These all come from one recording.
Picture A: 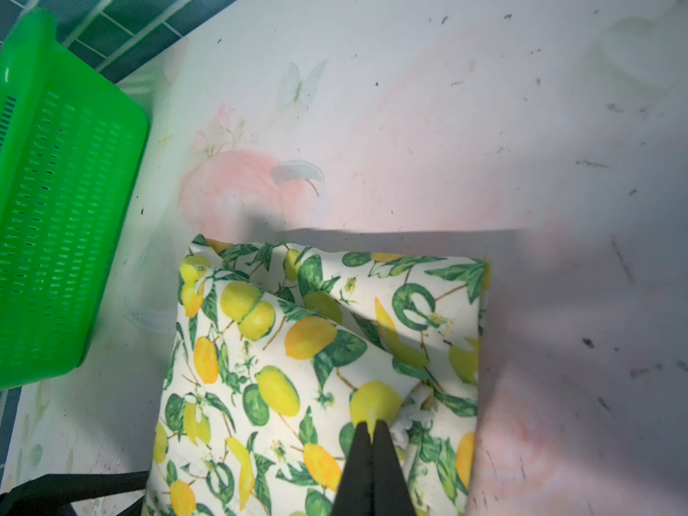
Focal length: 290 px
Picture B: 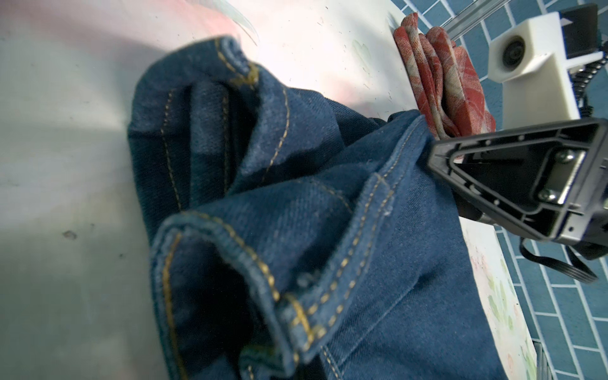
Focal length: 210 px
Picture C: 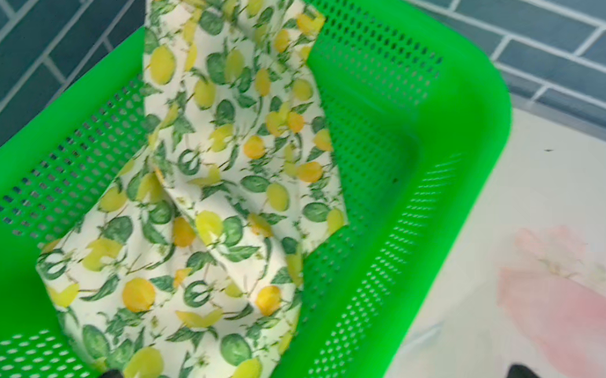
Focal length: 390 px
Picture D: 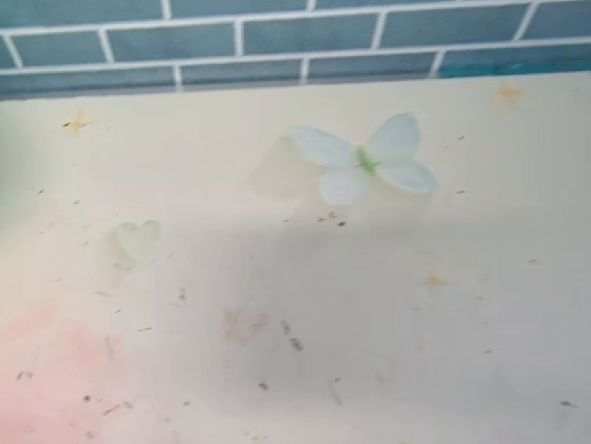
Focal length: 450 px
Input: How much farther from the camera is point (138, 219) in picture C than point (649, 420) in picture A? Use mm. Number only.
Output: 194
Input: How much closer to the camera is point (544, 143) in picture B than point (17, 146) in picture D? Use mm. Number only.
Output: 240
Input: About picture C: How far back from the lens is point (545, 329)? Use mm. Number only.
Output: 326
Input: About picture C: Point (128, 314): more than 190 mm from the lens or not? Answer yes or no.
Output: yes
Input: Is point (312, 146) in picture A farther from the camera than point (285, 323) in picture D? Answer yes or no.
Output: no
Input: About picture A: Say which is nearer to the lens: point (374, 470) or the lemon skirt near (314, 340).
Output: point (374, 470)
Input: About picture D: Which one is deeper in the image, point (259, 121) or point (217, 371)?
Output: point (259, 121)
